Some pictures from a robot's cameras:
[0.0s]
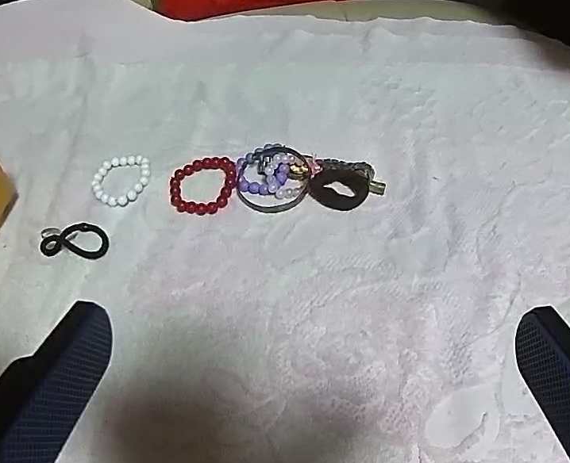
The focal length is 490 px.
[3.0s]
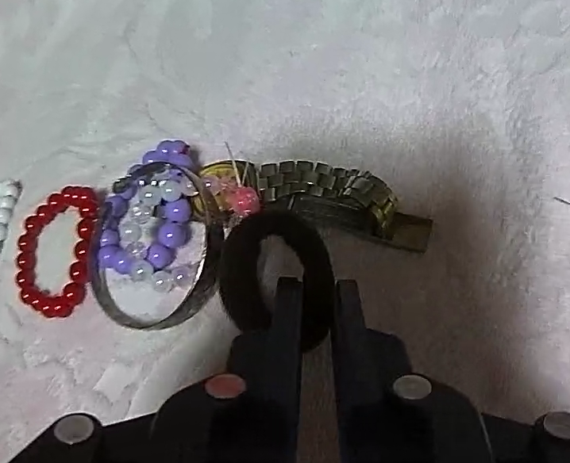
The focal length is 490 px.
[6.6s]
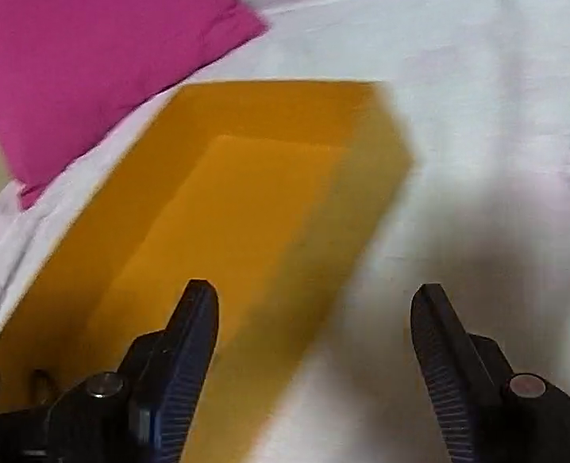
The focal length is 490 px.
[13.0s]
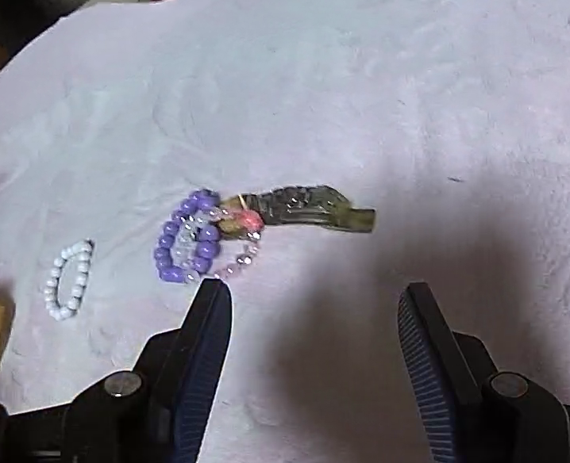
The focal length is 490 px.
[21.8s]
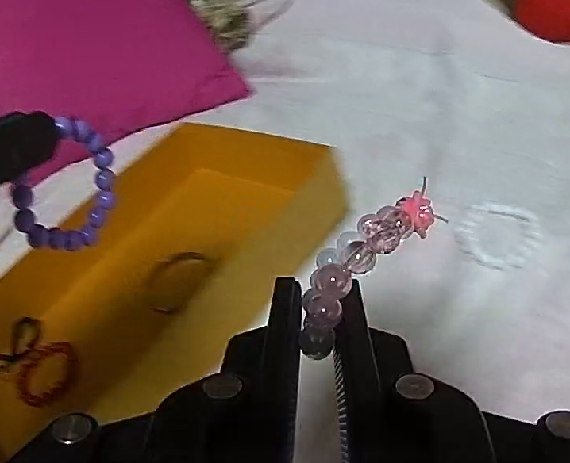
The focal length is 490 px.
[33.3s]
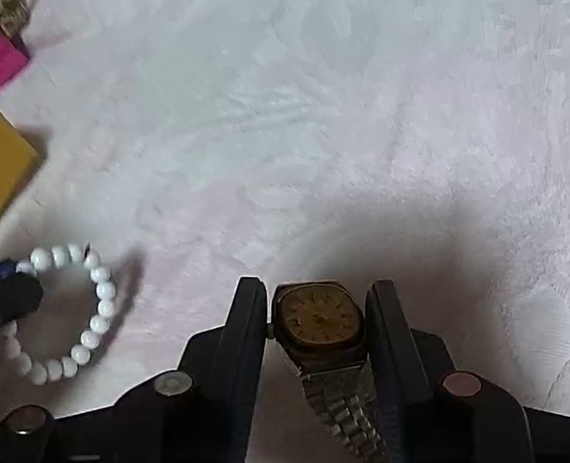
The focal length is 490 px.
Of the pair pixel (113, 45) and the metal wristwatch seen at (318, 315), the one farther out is pixel (113, 45).
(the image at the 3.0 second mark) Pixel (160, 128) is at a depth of 22.7 cm.
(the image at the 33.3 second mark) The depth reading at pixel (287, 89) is 31.1 cm.
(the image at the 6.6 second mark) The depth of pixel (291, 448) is 22.6 cm.
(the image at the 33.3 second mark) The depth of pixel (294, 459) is 17.2 cm.
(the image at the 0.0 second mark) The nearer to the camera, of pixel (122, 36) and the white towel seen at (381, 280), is the white towel seen at (381, 280).
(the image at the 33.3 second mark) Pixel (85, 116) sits 41.4 cm from the camera.
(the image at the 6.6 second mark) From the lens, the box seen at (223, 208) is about 35.6 cm away.
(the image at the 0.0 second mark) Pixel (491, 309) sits 31.2 cm from the camera.
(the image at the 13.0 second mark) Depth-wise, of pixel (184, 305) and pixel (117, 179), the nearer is pixel (184, 305).
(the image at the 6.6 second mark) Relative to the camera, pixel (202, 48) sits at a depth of 55.9 cm.
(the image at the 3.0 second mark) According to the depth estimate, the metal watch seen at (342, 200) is 16.1 cm from the camera.
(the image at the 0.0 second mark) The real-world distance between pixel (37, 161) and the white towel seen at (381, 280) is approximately 39.8 cm.
